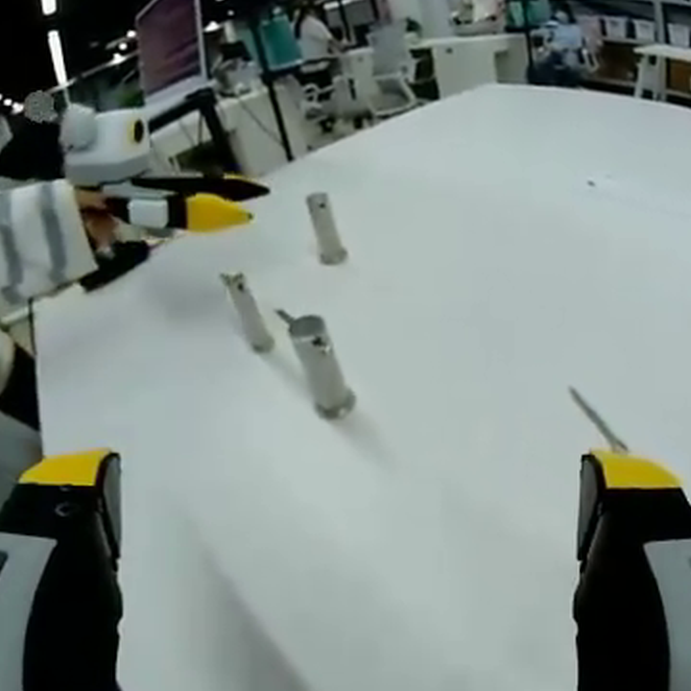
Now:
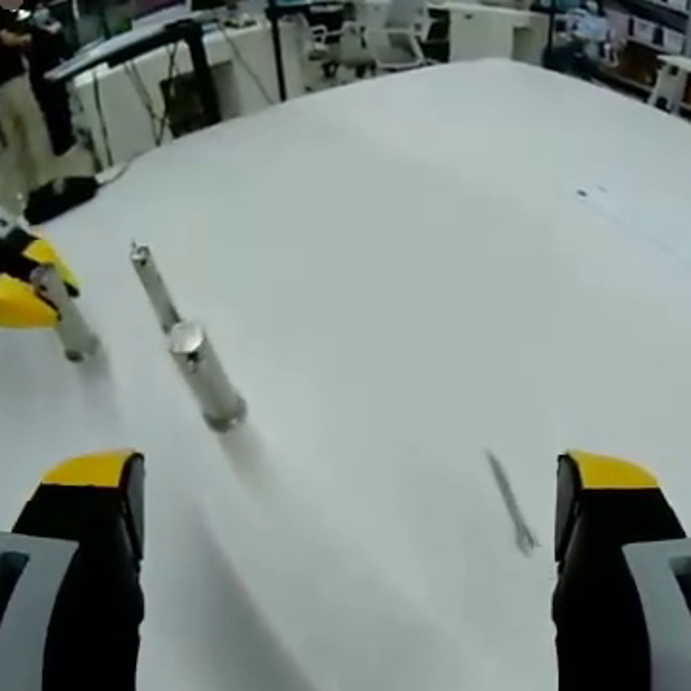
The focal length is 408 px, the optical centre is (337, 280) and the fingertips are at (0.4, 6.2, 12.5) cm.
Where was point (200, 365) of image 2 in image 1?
[326, 350]
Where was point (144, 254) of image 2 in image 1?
[240, 279]
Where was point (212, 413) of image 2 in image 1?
[324, 404]
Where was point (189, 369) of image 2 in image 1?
[315, 354]
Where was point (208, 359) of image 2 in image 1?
[329, 348]
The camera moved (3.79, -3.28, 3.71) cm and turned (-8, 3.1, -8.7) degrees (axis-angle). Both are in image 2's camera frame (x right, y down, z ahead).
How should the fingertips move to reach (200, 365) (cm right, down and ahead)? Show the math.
Match in image 1: (326, 350)
Lens distortion: too large to triangulate
Estimated depth ≈ 16.8 cm
Right of the camera ≈ -6.0 cm
Down from the camera ≈ 3.7 cm
From the fingertips = (right, down, depth) − fingertips = (-6.0, 3.7, 16.8) − (0.4, 6.2, 12.5) = (-6.4, -2.5, 4.3) cm
Between the fingers? no
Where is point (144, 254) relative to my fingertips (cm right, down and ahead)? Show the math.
Match in image 1: (240, 279)
Lens distortion: too large to triangulate
Estimated depth ≈ 22.3 cm
Right of the camera ≈ -11.5 cm
Down from the camera ≈ -1.5 cm
From the fingertips = (right, down, depth) − fingertips = (-11.5, -1.5, 22.3) − (0.4, 6.2, 12.5) = (-11.9, -7.7, 9.8) cm
Between the fingers? no
